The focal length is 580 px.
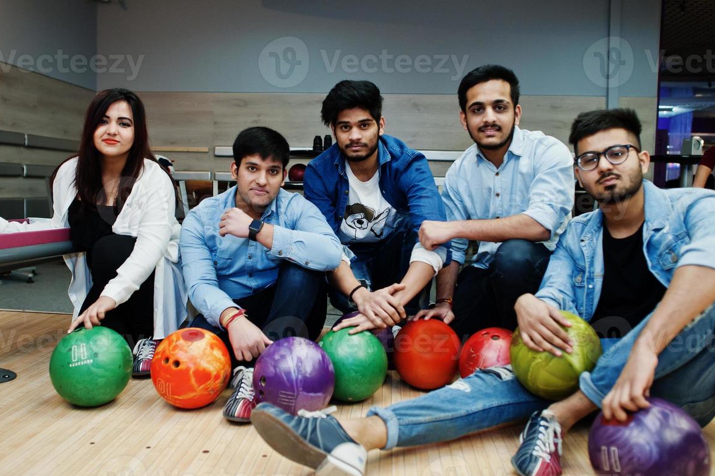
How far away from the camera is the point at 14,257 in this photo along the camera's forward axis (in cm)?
184

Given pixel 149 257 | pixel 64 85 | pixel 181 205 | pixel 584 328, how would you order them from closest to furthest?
pixel 584 328, pixel 149 257, pixel 181 205, pixel 64 85

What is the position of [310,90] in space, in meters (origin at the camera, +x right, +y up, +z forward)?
(-0.53, 1.65, 6.40)

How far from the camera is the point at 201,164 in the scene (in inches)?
260

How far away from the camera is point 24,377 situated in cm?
207

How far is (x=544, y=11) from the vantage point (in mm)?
6203

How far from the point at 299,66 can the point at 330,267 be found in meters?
4.84

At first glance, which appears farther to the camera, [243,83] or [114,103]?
[243,83]

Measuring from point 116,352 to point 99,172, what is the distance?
34.2 inches

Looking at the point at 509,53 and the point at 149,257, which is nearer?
the point at 149,257

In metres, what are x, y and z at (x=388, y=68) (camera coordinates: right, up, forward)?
(0.33, 1.86, 6.35)

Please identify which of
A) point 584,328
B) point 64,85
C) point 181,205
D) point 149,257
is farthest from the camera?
point 64,85

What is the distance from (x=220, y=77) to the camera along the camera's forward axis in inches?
254

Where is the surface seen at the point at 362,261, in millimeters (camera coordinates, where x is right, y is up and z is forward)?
(19, -99, 2505)

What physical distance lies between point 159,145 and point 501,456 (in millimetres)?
5935

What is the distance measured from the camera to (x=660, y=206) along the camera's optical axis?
5.33 ft

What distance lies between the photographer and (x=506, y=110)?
2202 mm

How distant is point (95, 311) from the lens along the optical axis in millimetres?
1828

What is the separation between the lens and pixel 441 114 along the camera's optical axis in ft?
20.8

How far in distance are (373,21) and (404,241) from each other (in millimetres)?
4563

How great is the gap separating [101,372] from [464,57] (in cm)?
551

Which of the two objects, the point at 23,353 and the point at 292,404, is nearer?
the point at 292,404

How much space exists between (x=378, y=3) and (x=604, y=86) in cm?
259
